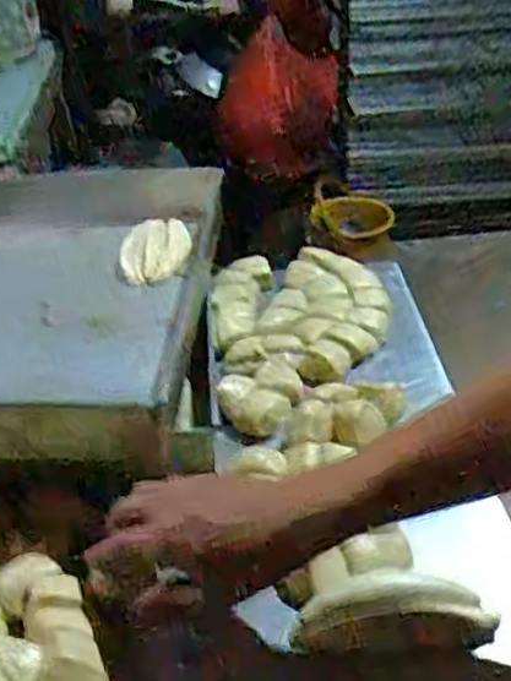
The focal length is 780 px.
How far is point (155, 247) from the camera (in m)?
0.85
